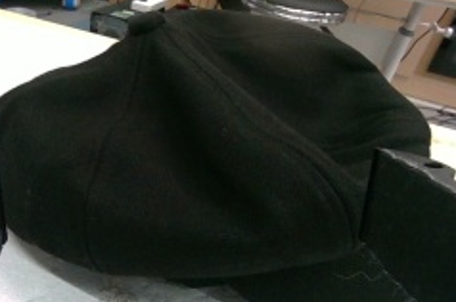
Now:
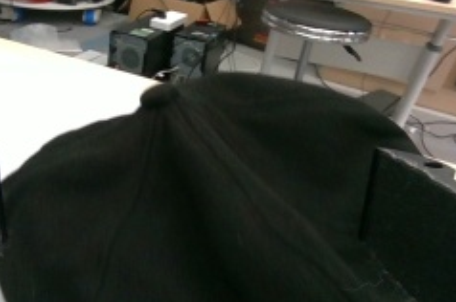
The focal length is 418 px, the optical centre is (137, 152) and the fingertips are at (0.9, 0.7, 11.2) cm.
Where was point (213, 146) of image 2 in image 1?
[198, 63]
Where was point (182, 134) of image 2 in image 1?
[169, 53]
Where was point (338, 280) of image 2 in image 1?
[315, 161]
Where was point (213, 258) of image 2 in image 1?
[200, 152]
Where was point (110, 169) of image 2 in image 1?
[99, 86]
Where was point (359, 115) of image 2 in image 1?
[334, 49]
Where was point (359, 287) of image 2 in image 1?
[334, 166]
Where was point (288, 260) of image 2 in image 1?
[269, 149]
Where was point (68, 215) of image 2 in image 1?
[60, 123]
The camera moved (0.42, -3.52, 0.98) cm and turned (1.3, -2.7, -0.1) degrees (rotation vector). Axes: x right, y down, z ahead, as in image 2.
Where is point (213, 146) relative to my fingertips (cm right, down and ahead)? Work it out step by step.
In image 1: (198, 63)
Lens distortion: small
Without the rotation = (198, 63) rotated by (-1.3, 2.7, 0.1) degrees = (218, 72)
Disparity in y = 72 - 146 = -74 px
Pixels from centre = 72 - 152 = -80 px
Depth = (focal length × move down - pixels from centre × move ahead) / disparity = (418 × (-3.52) - (-80) × 0.98) / (-74) = (-1471.36 - (-78.4)) / (-74) = -1392.96 / (-74) = 18.8 cm
Right of the camera = (x - centre x) × depth / focal length = (213 - 137) × 18.8 / 418 = 3.4 cm
Down from the camera = (y - centre y) × depth / focal length = (146 - 152) × 18.8 / 418 = -0.3 cm
From the fingertips = (right, down, depth) - fingertips = (3.4, -0.3, 18.8) - (0.9, 0.7, 11.2) = (2.5, -1.0, 7.6) cm
Is that point where the fingertips would close? no
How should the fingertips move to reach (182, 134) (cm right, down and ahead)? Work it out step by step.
In image 1: (169, 53)
Lens distortion: small
Without the rotation = (169, 53) rotated by (-1.3, 2.7, 0.1) degrees = (189, 63)
Disparity in y = 63 - 134 = -71 px
Pixels from centre = 63 - 152 = -89 px
Depth = (focal length × move down - pixels from centre × move ahead) / disparity = (418 × (-3.52) - (-89) × 0.98) / (-71) = (-1471.36 - (-87.22)) / (-71) = -1384.14 / (-71) = 19.5 cm
Right of the camera = (x - centre x) × depth / focal length = (182 - 137) × 19.5 / 418 = 2.1 cm
Down from the camera = (y - centre y) × depth / focal length = (134 - 152) × 19.5 / 418 = -0.8 cm
From the fingertips = (right, down, depth) - fingertips = (2.1, -0.8, 19.5) - (0.9, 0.7, 11.2) = (1.2, -1.5, 8.3) cm
Is that point where the fingertips would close? no
